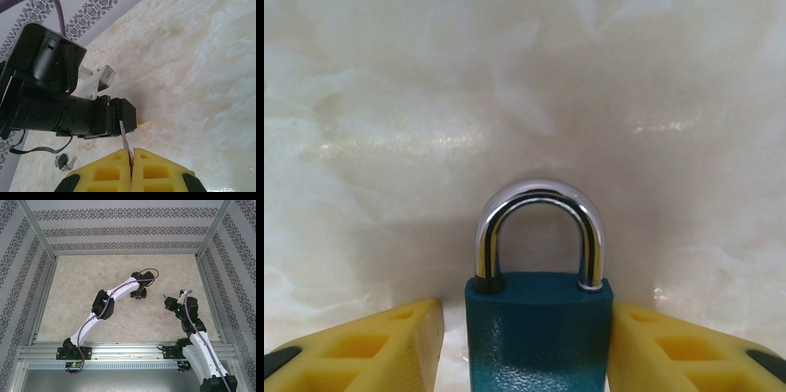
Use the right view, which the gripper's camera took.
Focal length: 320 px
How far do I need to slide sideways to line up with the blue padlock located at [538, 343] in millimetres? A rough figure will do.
Right: 4 millimeters
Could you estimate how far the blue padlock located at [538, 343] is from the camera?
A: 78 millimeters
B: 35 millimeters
A
